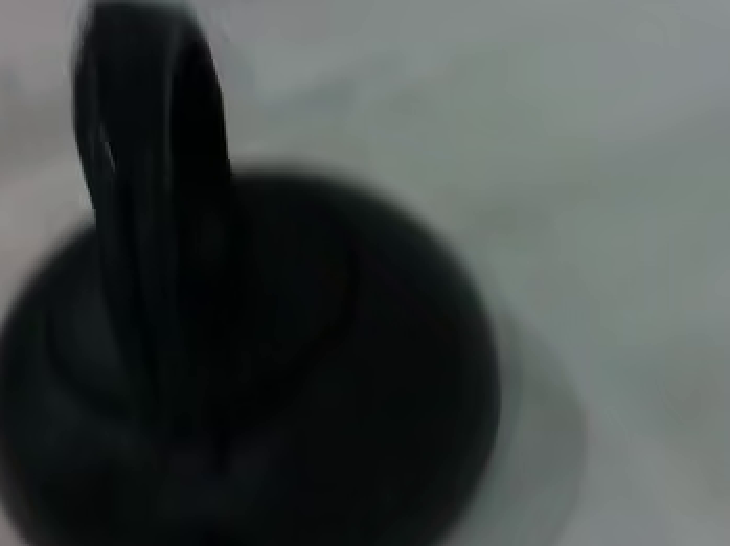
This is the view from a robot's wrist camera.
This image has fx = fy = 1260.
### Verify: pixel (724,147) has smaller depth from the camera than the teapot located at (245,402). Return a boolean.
False

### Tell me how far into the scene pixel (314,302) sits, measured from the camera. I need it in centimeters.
It's about 30cm away.

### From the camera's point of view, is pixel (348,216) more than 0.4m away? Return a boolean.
False

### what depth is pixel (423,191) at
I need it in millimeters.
It's 424mm away.

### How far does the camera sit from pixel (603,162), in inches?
It's 16in away.

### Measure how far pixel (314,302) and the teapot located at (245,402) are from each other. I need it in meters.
Roughly 0.03m.

